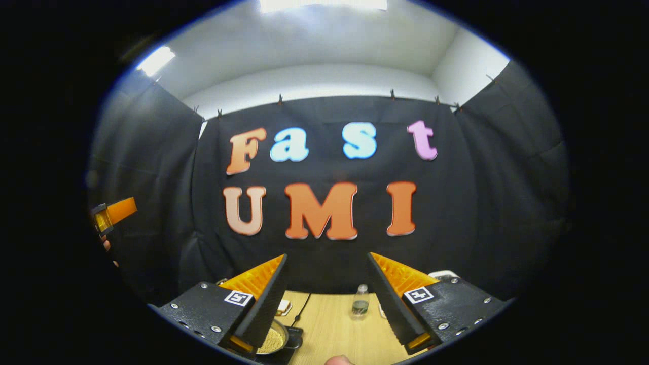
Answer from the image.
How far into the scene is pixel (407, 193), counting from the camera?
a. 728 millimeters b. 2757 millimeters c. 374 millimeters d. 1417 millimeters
a.
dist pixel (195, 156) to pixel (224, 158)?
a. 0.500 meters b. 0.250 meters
b.
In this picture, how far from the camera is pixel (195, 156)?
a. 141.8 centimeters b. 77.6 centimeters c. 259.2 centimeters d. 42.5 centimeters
b.
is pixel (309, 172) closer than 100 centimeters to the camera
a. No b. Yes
b.
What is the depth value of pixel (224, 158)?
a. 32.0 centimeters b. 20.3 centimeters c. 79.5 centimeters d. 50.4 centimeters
c.
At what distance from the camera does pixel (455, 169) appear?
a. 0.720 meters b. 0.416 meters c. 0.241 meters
a.
